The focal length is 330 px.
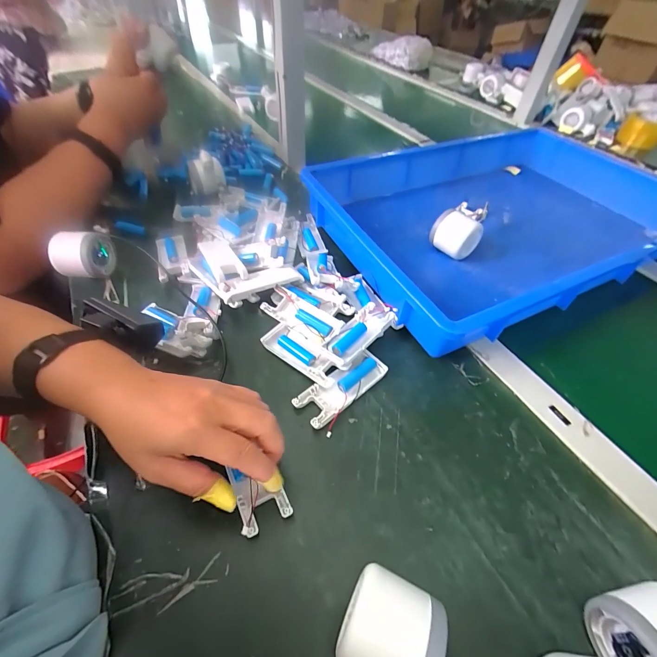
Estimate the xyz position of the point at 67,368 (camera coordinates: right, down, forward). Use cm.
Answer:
(-19.4, 3.0, 24.3)

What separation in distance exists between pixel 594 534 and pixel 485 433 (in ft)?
0.357

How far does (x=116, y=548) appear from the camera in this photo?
259mm

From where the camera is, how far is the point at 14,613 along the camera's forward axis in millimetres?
176

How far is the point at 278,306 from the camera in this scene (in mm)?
419

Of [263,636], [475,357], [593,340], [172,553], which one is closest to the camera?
[263,636]

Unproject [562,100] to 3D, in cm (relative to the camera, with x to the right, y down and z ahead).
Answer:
(63.5, -62.0, 89.0)

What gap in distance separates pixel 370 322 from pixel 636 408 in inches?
16.59

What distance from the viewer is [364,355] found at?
1.209ft

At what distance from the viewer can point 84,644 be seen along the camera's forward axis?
0.641 feet

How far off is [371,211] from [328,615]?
1.731 ft

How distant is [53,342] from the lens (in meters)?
0.257

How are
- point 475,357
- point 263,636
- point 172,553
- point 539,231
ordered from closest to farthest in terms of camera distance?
point 263,636 → point 172,553 → point 475,357 → point 539,231

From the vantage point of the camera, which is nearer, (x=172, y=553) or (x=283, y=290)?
(x=172, y=553)

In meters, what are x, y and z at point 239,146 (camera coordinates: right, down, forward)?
(-0.184, -0.376, 0.675)

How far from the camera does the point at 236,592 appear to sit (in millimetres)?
245

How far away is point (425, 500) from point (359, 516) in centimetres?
6.0

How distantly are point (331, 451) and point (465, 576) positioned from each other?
0.141 m

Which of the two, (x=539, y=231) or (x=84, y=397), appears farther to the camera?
(x=539, y=231)

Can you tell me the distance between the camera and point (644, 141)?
0.822 metres

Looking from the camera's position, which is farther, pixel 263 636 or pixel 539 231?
pixel 539 231

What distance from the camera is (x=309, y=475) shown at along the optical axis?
302 millimetres

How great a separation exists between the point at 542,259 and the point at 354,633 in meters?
0.527
